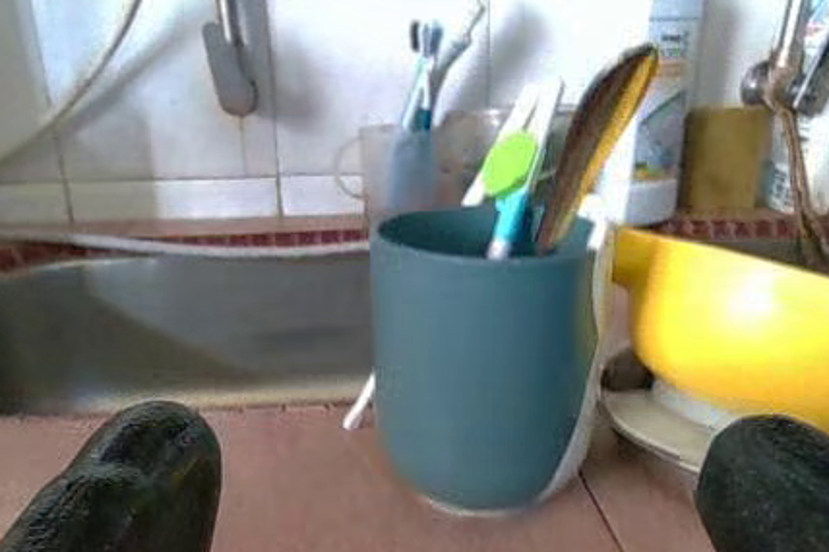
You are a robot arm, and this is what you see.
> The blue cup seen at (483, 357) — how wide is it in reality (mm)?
Around 77 millimetres, I'd say.
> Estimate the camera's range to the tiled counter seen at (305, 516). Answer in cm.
The camera is 28.3 centimetres from the tiled counter seen at (305, 516).
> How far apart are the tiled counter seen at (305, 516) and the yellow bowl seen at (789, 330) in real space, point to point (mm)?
About 174 millimetres, straight-line.
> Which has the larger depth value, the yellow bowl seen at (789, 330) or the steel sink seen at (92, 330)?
The steel sink, I'd say.
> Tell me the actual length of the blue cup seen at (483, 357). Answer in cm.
11.6 centimetres.
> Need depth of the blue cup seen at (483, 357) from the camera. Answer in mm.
Looks like 244 millimetres.
